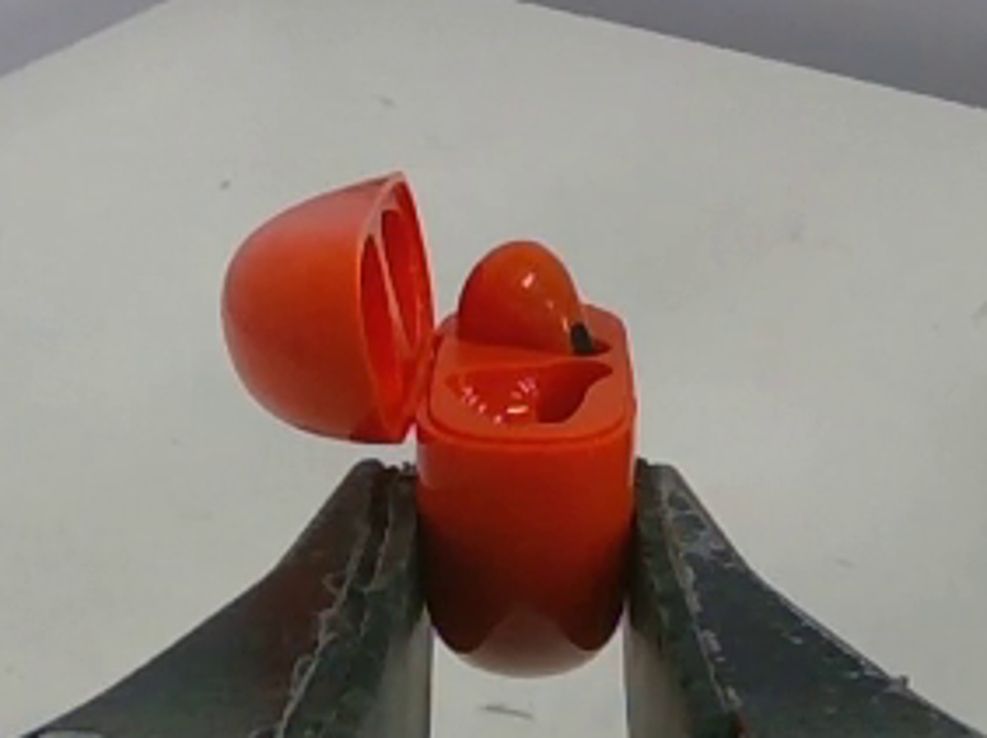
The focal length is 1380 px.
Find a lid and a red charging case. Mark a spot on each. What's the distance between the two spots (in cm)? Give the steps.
Lid: at (330, 299), depth ≈ 12.2 cm
Red charging case: at (523, 414), depth ≈ 12.6 cm
Difference in the image plane ≈ 2.0 cm
Depth difference = 12.6 - 12.2 = 0.4 cm
Total distance = √(difference in the image plane² + depth difference²) = √(2.0² + 0.4²) = 2.0 cm
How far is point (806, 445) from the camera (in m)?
0.507
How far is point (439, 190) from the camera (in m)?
0.660
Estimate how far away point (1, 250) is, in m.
0.611
